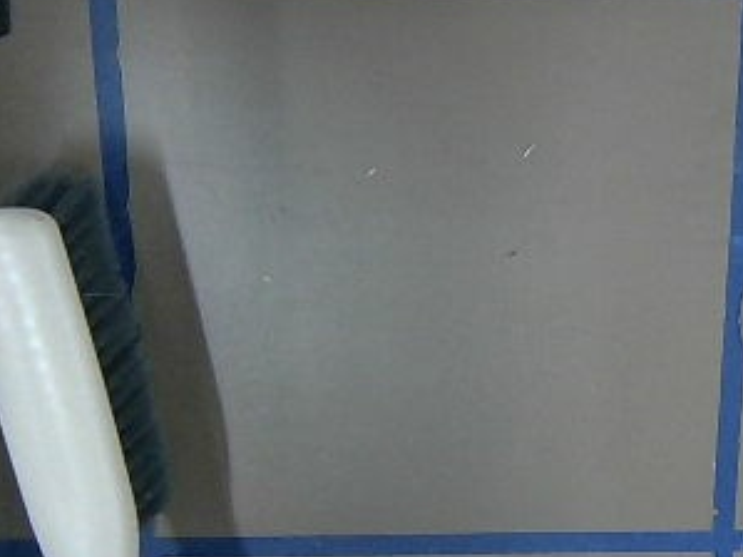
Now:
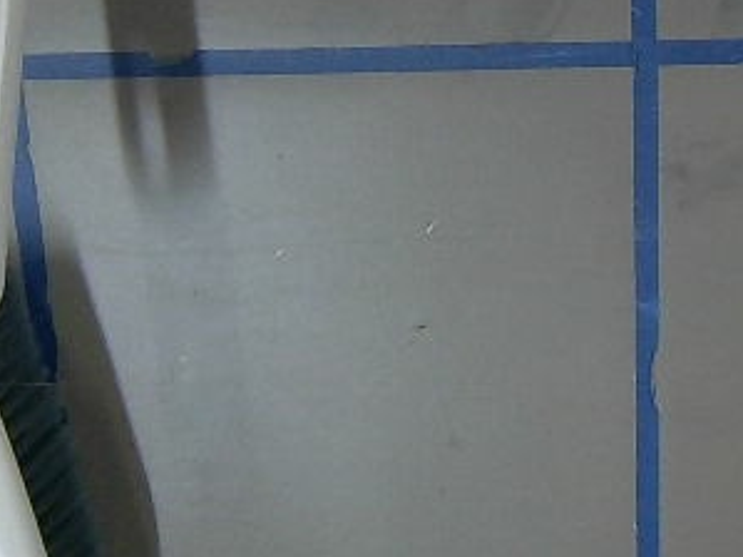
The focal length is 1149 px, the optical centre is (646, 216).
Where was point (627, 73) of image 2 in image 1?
[737, 1]
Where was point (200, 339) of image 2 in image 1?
[283, 258]
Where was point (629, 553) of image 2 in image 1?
[707, 491]
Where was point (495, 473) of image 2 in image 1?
[577, 406]
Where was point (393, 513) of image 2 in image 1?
[471, 443]
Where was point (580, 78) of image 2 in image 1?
[689, 4]
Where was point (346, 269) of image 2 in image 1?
[438, 191]
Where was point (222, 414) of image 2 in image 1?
[302, 336]
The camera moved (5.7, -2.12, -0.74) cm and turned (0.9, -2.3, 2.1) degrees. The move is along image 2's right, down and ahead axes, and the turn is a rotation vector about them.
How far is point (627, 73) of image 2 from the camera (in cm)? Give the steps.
In image 1: (737, 1)
Lens distortion: small
With the camera's turn undone = (737, 1) rotated by (-0.9, 2.3, -2.1) degrees = (776, 15)
Parallax in x = 776 - 627 = 149 px
Pixels from centre = 776 - 646 = 130 px
Depth = (focal length * move right - pixels from centre * move ahead) / parallax = (1149 * 5.7 - 130 * (-0.74)) / 149 = (6549.3 - (-96.2)) / 149 = 6645.5 / 149 = 44.6 cm
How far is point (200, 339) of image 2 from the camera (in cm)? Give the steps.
In image 1: (283, 258)
Lens distortion: small
With the camera's turn undone = (283, 258) rotated by (-0.9, 2.3, -2.1) degrees = (335, 288)
Parallax in x = 335 - 200 = 135 px
Pixels from centre = 335 - 646 = -311 px
Depth = (focal length * move right - pixels from centre * move ahead) / parallax = (1149 * 5.7 - (-311) * (-0.74)) / 135 = (6549.3 - 230.14) / 135 = 6319.16 / 135 = 46.8 cm
